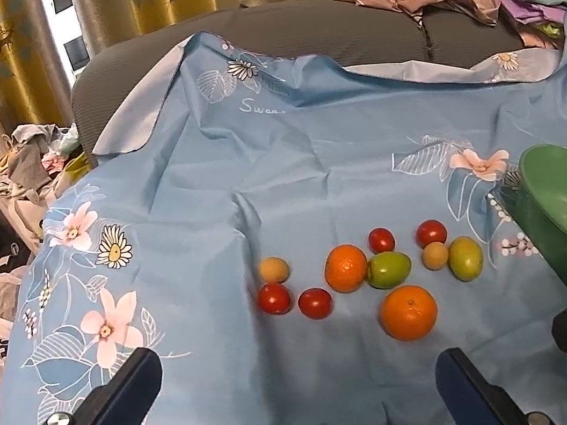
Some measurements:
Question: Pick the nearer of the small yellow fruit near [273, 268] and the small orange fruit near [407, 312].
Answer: the small orange fruit

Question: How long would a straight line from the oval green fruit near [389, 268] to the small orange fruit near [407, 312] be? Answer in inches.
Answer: 2.2 inches

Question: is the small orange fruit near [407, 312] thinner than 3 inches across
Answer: yes

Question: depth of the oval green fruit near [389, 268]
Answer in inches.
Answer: 11.3 inches

